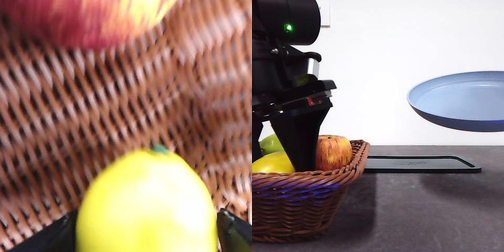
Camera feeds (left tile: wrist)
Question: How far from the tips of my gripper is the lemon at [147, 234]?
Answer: 0.027m.

